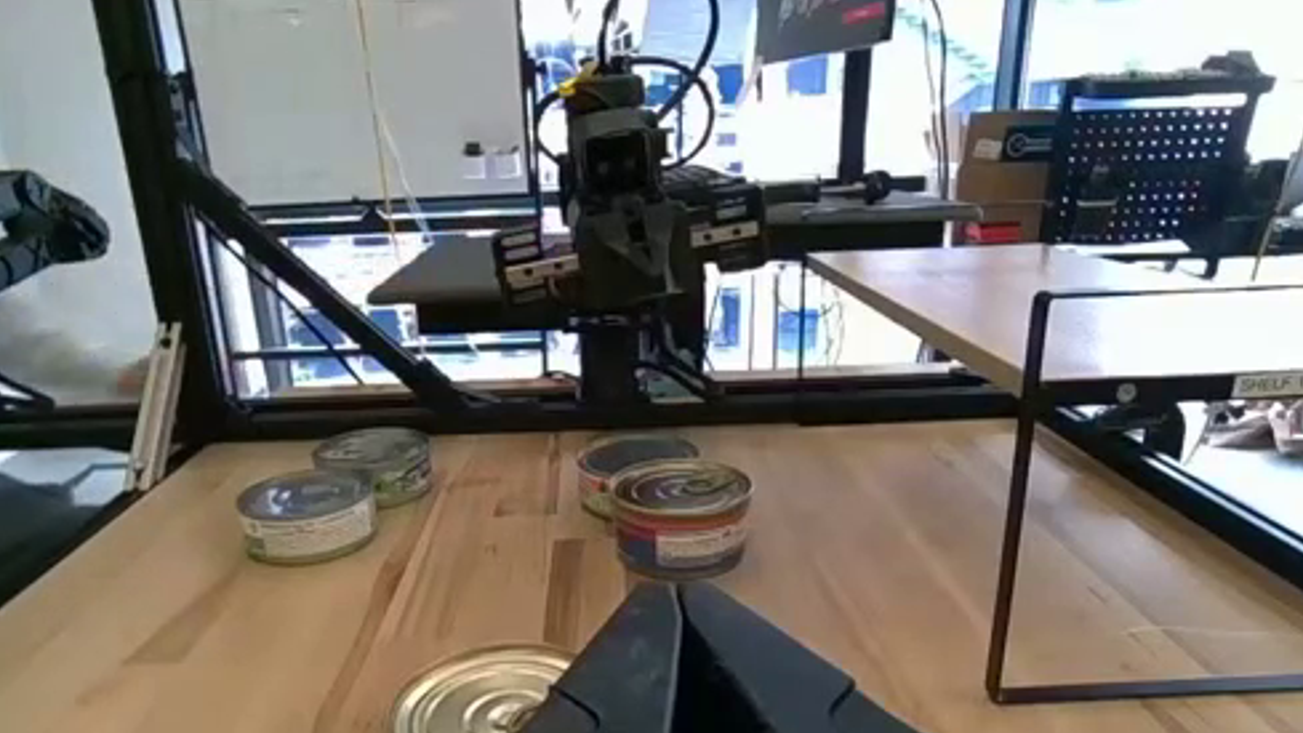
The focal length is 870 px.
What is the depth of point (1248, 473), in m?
0.553
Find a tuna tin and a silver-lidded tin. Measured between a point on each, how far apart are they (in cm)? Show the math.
Tuna tin: at (595, 457), depth ≈ 62.2 cm
Silver-lidded tin: at (305, 510), depth ≈ 53.5 cm
Gap in the image plane ≈ 18.2 cm
Depth gap = 62.2 - 53.5 = 8.7 cm
Straight-line distance = √(gap in the image plane² + depth gap²) = √(18.2² + 8.7²) = 20.2 cm
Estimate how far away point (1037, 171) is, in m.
2.058
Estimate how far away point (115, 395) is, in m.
0.908
